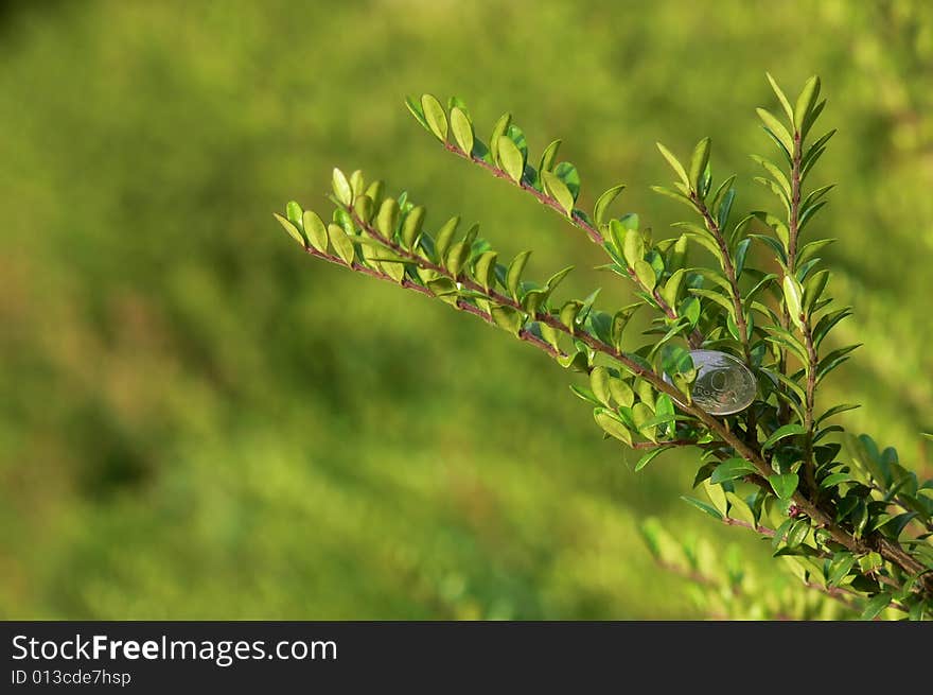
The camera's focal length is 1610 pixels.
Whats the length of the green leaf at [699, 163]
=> It's about 1.3 centimetres long.
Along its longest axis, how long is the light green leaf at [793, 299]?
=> 1.4 centimetres.
